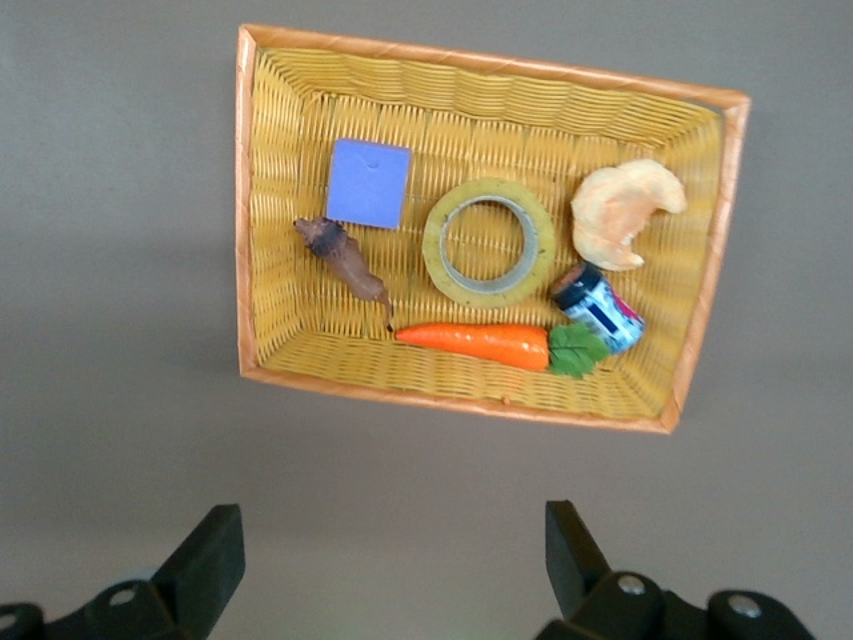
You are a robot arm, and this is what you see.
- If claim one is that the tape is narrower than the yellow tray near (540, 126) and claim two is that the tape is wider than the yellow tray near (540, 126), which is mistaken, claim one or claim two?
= claim two
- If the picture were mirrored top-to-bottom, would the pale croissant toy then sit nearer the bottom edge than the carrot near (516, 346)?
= yes
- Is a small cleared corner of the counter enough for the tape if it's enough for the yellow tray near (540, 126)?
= yes
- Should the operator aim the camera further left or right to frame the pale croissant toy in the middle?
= right
